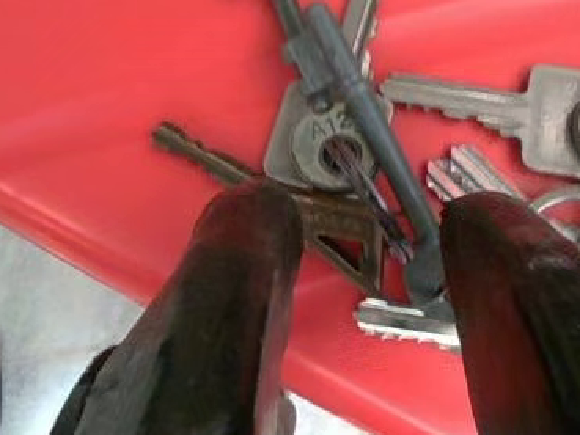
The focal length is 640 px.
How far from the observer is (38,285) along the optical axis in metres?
0.58

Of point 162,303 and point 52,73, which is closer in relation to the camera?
point 162,303

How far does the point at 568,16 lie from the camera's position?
130mm

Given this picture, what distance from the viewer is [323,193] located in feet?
0.46

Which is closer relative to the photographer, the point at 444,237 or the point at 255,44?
the point at 444,237

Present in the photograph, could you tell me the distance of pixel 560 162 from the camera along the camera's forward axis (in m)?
0.12

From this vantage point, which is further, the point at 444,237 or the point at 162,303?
the point at 444,237

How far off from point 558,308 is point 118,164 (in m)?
0.10

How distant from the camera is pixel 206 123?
0.431 ft

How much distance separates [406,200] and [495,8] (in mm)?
48

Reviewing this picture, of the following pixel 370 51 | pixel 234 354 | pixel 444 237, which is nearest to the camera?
pixel 234 354

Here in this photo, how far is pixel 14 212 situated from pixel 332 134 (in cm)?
6.7

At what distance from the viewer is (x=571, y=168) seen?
0.410ft

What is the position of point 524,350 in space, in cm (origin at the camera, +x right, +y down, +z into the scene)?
(2.4, 1.4, 6.4)

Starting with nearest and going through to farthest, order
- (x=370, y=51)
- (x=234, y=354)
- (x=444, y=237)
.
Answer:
1. (x=234, y=354)
2. (x=444, y=237)
3. (x=370, y=51)

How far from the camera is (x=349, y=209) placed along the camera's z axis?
132 mm

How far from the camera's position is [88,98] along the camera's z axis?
0.13m

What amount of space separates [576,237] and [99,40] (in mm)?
106

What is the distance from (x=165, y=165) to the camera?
0.13 metres

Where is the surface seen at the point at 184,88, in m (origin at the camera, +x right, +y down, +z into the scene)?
(-0.022, -0.027, 0.132)

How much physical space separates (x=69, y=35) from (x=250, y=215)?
7.4cm

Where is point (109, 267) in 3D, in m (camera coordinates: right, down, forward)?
(-0.036, 0.010, 0.132)
